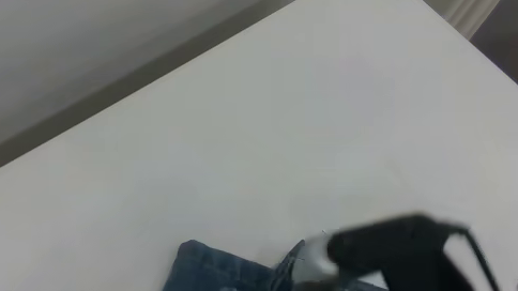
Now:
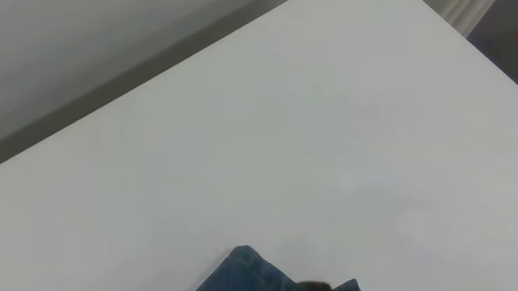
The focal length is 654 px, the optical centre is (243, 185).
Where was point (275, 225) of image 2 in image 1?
[278, 226]
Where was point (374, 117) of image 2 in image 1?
[377, 118]
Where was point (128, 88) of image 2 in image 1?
[132, 89]
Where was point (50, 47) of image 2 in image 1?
[55, 48]
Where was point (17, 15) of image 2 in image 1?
[22, 15]
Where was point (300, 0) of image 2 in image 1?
[303, 2]
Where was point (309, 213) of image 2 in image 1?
[312, 214]
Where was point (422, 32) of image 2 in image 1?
[425, 34]
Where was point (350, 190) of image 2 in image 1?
[353, 192]
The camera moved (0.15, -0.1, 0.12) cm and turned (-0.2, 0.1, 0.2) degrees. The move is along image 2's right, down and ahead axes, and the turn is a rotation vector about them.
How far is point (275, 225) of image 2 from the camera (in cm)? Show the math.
In image 1: (278, 226)
Lens distortion: small
Without the rotation = (278, 226) rotated by (0.2, -0.1, -0.2) degrees = (277, 224)
Disparity in x = 277 − 275 = 2 px, too small to triangulate
Estimated depth ≈ 56.4 cm
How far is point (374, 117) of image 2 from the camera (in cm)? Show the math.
In image 1: (377, 118)
Lens distortion: small
Without the rotation = (377, 118) rotated by (0.2, -0.1, -0.2) degrees = (376, 115)
Disparity in x = 376 − 374 = 2 px, too small to triangulate
Estimated depth ≈ 66.2 cm
